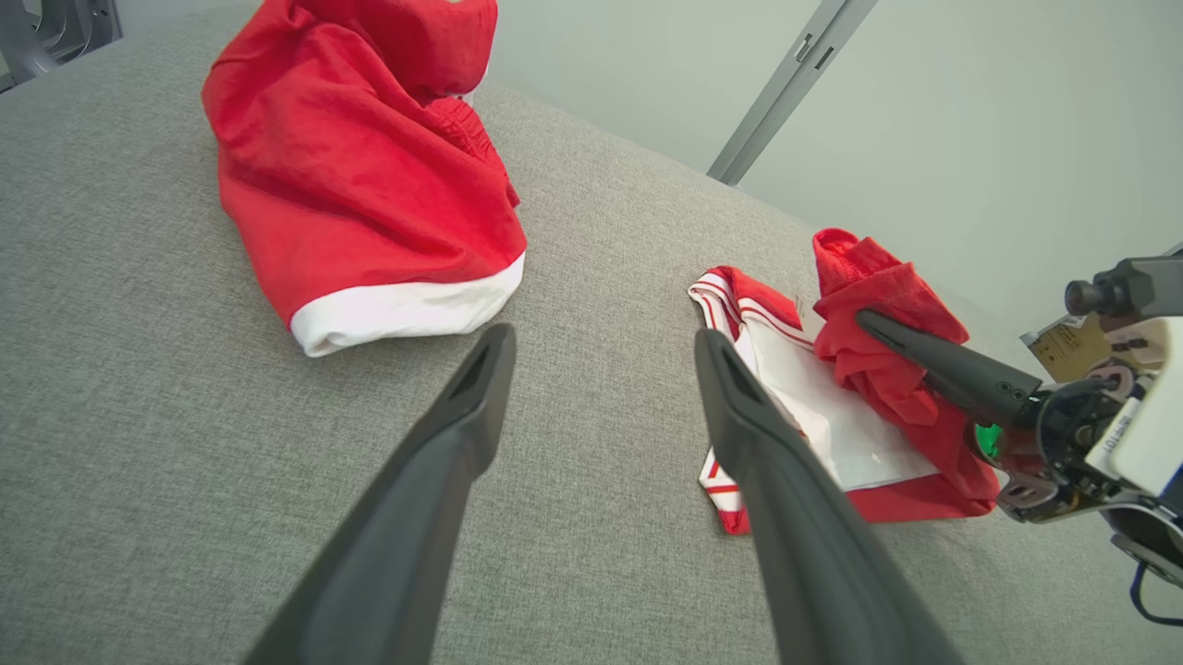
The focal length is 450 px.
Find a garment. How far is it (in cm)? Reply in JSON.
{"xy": [371, 197], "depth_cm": 17.8}
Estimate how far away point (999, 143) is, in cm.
68.1
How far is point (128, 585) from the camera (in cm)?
12.5
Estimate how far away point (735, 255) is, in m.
0.36
